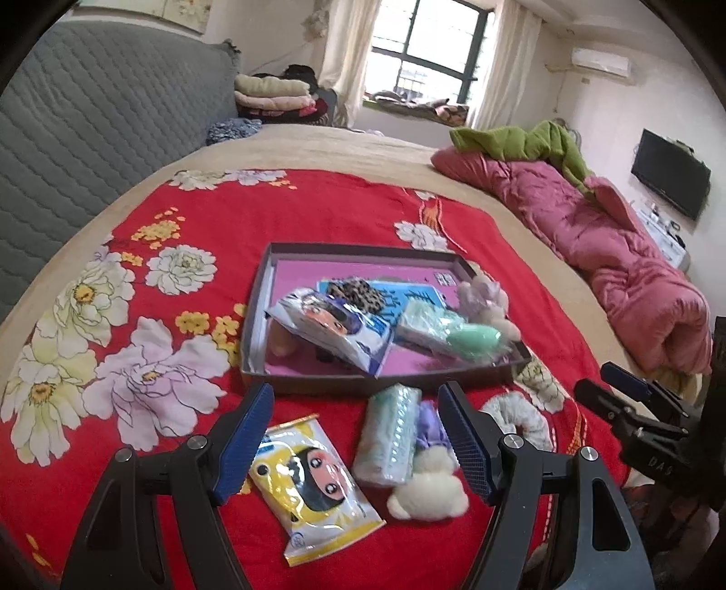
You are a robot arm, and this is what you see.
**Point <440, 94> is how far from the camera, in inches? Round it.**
106 inches.

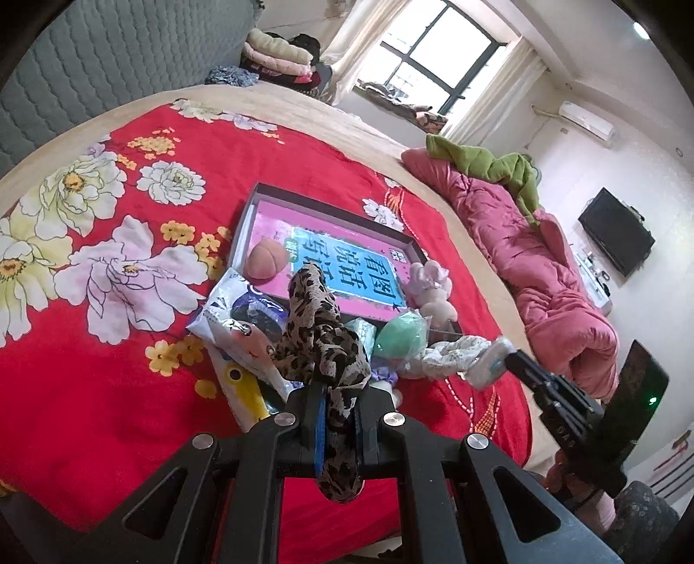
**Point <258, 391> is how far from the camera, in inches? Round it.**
7 inches.

